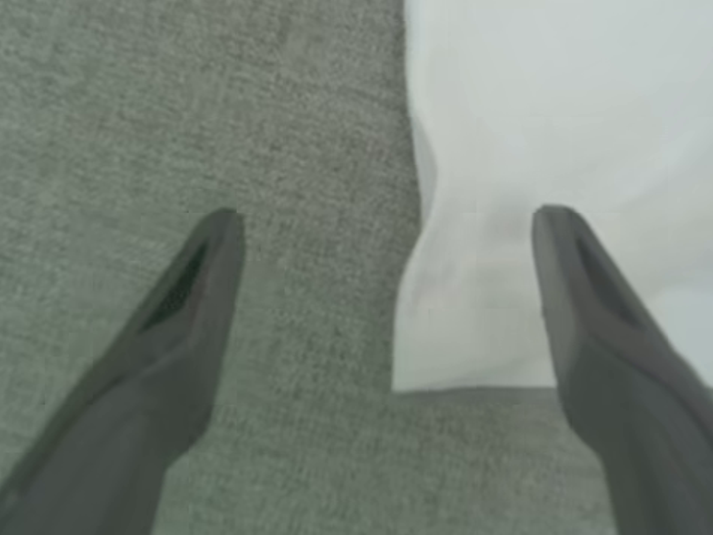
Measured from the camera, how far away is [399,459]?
11.9 cm

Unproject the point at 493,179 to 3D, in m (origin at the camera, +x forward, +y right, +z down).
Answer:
(0.117, 0.023, -0.015)

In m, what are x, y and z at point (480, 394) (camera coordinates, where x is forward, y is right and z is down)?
(0.119, 0.020, 0.021)

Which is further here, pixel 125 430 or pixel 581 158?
pixel 581 158

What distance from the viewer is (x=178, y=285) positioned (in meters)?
0.09

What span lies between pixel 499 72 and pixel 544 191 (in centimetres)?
2.1

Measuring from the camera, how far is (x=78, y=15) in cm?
11.1

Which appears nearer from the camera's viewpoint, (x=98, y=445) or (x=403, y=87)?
(x=98, y=445)

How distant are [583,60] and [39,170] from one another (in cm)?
9.0

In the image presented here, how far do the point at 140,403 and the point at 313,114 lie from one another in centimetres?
5.8

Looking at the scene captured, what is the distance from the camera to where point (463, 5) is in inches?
4.50

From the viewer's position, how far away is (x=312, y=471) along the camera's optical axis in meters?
0.12

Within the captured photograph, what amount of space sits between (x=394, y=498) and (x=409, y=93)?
0.215ft

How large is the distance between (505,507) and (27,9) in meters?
0.11

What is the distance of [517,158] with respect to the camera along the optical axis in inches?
4.63

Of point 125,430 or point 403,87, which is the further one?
point 403,87

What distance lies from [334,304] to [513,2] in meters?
0.06

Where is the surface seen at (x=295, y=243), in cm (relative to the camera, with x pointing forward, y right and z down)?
(11.5, -0.9, -0.4)

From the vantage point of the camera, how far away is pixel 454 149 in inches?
4.53

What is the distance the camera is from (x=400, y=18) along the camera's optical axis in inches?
4.53

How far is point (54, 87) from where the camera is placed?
4.37 inches
